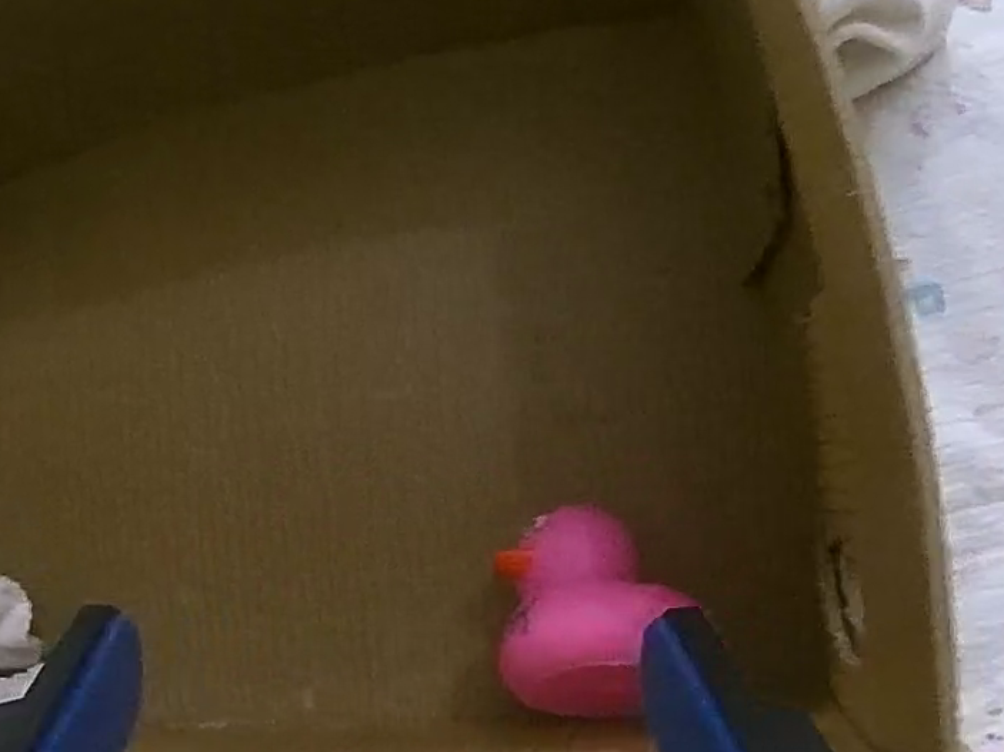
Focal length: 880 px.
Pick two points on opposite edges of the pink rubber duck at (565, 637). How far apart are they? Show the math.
Physical span ≈ 4.3 cm
Edge pixels: (526, 708), (627, 529)
Apparent span = √((627 − 526)² + (708 − 529)²) = 206 px
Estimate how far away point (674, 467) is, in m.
0.197
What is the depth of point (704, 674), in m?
0.095
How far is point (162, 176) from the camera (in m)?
0.246
